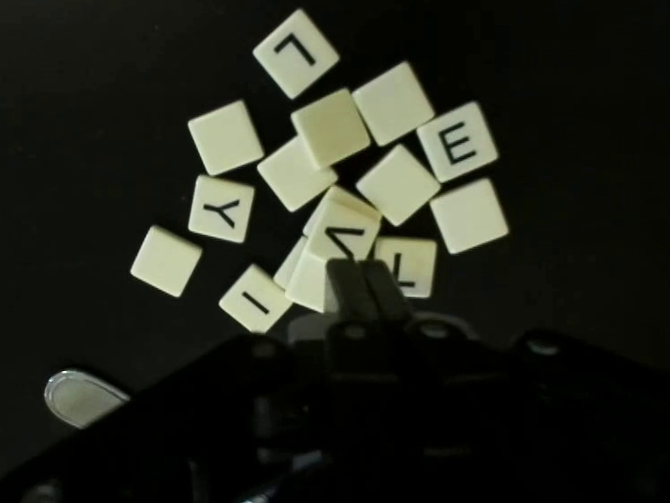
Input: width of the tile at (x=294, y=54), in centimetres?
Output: 1.9 centimetres
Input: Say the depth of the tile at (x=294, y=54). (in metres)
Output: 0.194 metres
